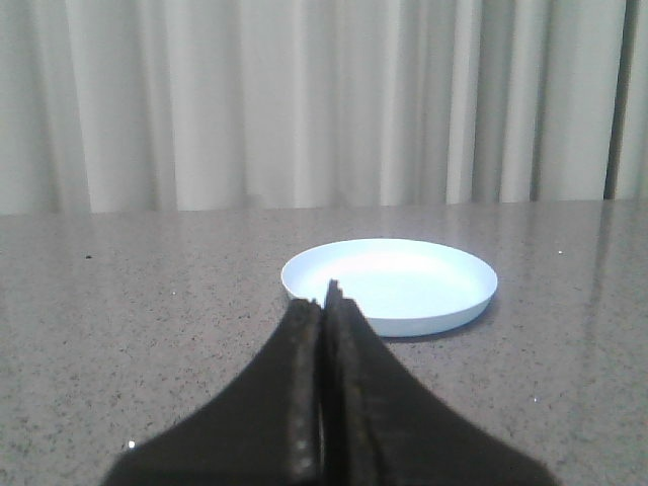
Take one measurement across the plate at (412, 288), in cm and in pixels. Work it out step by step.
Physical size ~ 17.5 cm
Edge pixels: (286, 287), (495, 287)
Apparent size = 495 - 286 = 209 px
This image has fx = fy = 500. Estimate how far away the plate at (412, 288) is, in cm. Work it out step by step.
Distance from the camera = focal length * physical size / apparent size = 500 * 17.5 / 209 = 41.9 cm
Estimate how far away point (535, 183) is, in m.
0.801
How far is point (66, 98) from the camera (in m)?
0.722
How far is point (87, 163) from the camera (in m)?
0.730
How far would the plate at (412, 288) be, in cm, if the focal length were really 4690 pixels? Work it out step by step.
Distance from the camera = focal length * physical size / apparent size = 4690 * 17.5 / 209 = 392.7 cm
